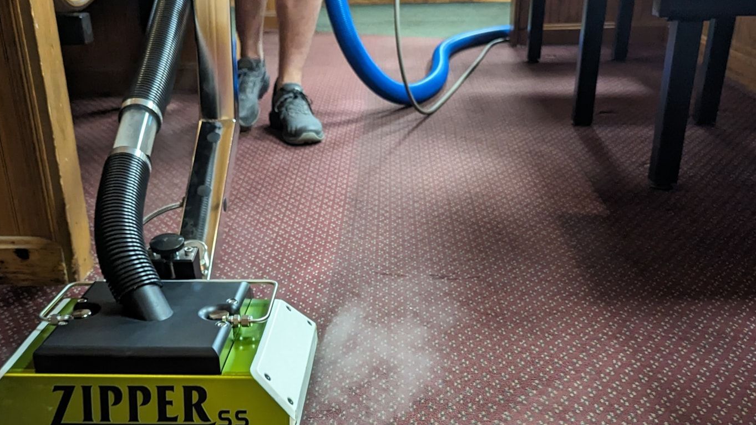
Q: Along its longest axis, how long is the black metal table leg at x=674, y=102? Use m.
A: 0.36 m
Q: Depth to the blue solution hose at x=358, y=45, please. Use m.
A: 3.06 m
Q: What's the z-distance of the black metal table leg at x=674, y=102 from the camera? Use m.
A: 2.54 m
